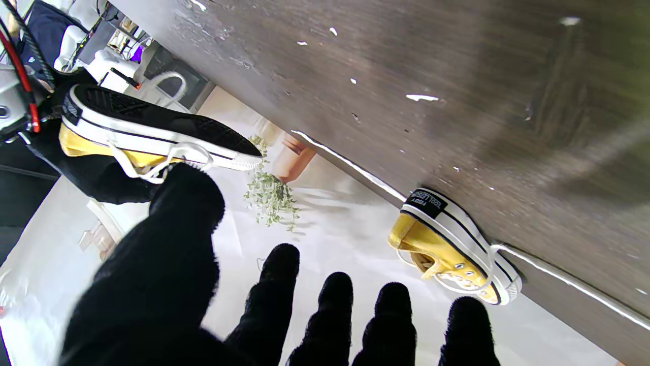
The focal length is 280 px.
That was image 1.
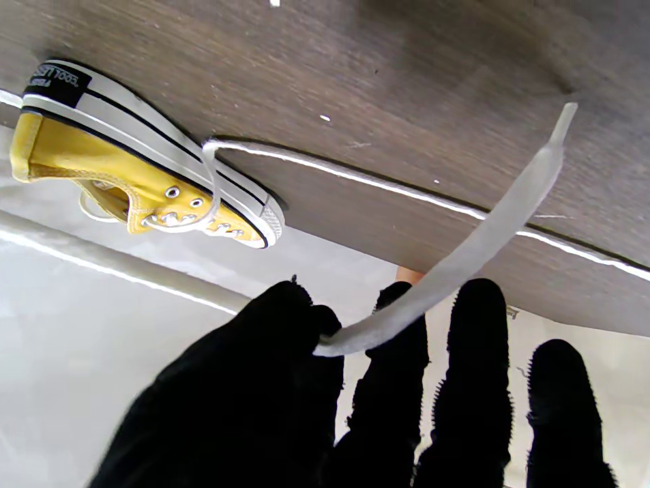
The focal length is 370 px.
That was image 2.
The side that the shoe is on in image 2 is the left.
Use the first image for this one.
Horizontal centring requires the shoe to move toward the left.
